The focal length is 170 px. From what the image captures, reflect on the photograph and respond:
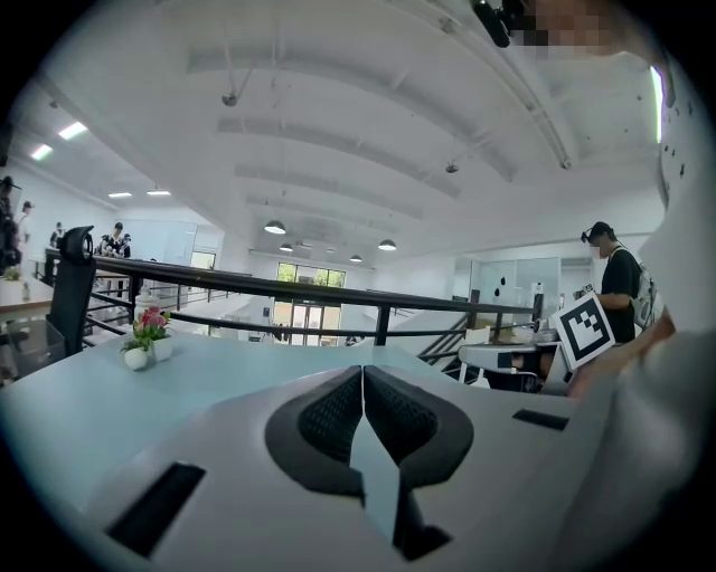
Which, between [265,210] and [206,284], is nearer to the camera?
[206,284]

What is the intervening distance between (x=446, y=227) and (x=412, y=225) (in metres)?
1.161

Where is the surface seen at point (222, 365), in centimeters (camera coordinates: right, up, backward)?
(-39.8, -24.0, -38.8)

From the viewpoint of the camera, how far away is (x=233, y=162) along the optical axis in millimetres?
2680

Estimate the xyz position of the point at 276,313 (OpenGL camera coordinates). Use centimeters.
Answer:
(-302.9, -108.6, -592.4)

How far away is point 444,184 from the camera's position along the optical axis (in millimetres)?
3148

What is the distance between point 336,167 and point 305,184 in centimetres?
86.4

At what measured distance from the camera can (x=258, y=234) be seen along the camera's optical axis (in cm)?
505.3

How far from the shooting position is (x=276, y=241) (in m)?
5.243

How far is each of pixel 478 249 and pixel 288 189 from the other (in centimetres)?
468.8

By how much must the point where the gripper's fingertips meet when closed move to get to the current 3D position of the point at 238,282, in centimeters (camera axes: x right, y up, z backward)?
(-54.6, 6.4, -56.3)

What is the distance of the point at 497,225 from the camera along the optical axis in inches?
116.87

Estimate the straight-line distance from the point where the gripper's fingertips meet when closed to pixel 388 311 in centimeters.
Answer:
83.9

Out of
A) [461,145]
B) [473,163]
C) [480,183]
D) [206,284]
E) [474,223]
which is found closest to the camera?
[206,284]

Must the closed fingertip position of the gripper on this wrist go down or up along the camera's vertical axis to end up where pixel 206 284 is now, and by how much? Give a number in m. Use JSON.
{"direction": "up", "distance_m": 0.054}

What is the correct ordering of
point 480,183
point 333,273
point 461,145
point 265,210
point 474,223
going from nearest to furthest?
point 461,145 → point 480,183 → point 474,223 → point 265,210 → point 333,273

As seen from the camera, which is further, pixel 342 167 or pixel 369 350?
pixel 342 167

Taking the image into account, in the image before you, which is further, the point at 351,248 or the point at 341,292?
the point at 351,248

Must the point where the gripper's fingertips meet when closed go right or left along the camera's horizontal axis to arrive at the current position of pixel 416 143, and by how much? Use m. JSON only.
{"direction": "right", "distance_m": 0.968}

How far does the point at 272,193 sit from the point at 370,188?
251.0cm

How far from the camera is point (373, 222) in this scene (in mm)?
5054

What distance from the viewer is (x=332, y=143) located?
243.9 cm

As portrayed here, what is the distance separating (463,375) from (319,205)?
4.758 metres

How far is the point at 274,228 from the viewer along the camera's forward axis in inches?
128.90

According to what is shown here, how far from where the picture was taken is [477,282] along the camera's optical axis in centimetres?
436.5

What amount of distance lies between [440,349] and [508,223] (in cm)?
297.5

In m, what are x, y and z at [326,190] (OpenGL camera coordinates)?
(-0.755, 2.234, -3.671)
